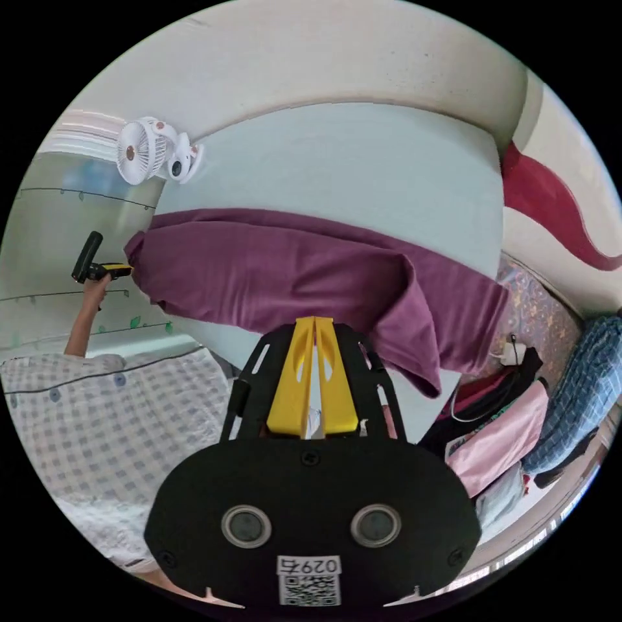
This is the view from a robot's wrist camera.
**Question:** If I'm looking through this camera, how far away is point x=314, y=193?
(A) 9 inches
(B) 3 inches
(C) 6 inches
**Answer:** A

**Question:** Quick one: depth of point x=319, y=186?
(A) 3 inches
(B) 5 inches
(C) 9 inches
**Answer:** C

**Question:** How much farther from the viewer is point x=437, y=301 than point x=352, y=350?
(A) 4 inches
(B) 2 inches
(C) 8 inches
**Answer:** A

**Question:** distance from camera to point x=472, y=320?
(A) 2 inches
(B) 4 inches
(C) 7 inches
(D) 1 inch
**Answer:** C

**Question:** How far from point x=472, y=320 is point x=437, y=301?
(A) 4 inches
(B) 2 inches
**Answer:** B

**Question:** What's the z-distance of point x=325, y=245 from the camera?
(A) 9 inches
(B) 18 inches
(C) 39 inches
**Answer:** A

